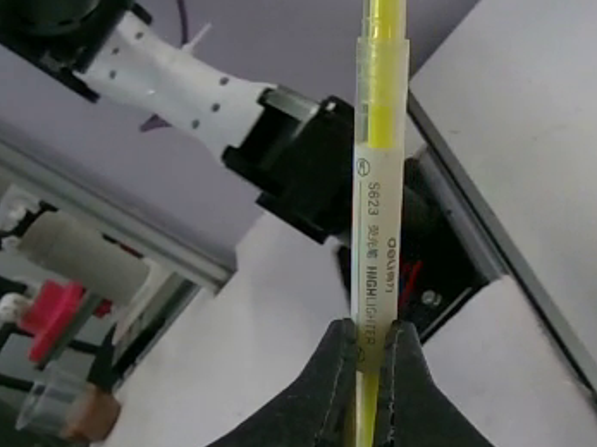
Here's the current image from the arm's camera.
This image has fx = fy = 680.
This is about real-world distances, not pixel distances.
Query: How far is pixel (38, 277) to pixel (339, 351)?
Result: 150 cm
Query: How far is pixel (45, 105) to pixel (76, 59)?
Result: 43 cm
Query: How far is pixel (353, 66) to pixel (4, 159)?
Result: 38 cm
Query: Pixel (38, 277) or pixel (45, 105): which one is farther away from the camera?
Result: Pixel (38, 277)
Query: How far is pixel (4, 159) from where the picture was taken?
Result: 76 cm
